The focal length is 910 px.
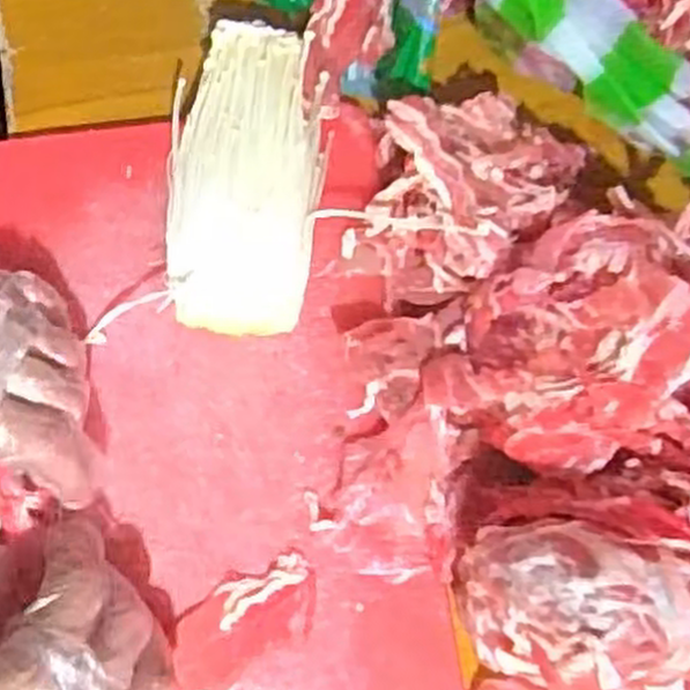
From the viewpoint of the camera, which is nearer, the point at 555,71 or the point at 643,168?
the point at 555,71

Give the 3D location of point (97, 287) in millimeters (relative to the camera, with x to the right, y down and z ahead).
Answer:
(-121, -28, 436)

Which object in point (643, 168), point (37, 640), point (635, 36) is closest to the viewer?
point (37, 640)

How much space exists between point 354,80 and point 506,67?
80 millimetres

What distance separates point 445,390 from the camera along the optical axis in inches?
16.79

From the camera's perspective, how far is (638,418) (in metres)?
0.399

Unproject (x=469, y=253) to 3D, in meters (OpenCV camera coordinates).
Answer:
(0.055, -0.043, 0.430)

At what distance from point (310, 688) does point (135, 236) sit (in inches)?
8.64

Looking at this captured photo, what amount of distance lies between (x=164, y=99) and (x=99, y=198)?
0.068 metres

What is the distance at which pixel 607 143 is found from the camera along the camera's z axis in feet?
1.660

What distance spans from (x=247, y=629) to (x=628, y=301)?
217 mm

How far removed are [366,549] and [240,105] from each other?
213mm

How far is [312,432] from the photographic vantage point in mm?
441

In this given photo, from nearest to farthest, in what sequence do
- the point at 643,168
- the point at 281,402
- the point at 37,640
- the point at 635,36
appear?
the point at 37,640 → the point at 635,36 → the point at 281,402 → the point at 643,168

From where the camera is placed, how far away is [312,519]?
433 mm

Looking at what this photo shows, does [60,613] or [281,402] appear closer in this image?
[60,613]

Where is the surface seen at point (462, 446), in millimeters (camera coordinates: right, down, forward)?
(51, 45, 444)

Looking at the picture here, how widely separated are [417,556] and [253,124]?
0.209 meters

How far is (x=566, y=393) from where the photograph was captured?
1.358 feet

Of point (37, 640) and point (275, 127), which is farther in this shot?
point (275, 127)

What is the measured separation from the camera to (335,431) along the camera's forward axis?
0.441m

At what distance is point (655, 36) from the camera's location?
1.280ft

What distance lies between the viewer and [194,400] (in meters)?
0.437
